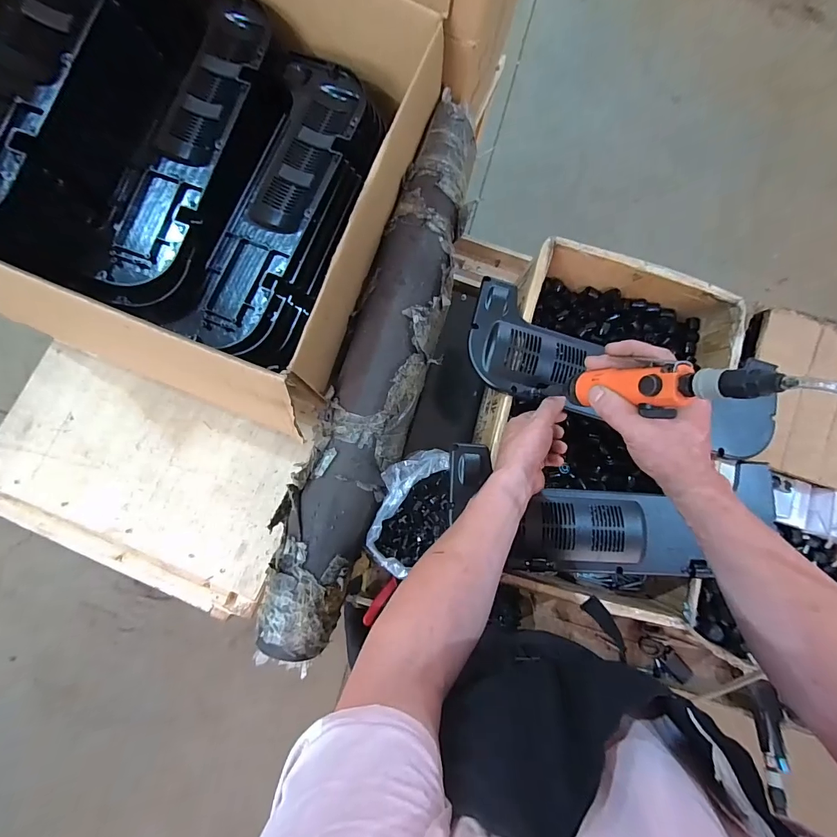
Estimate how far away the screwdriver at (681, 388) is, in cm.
36.8
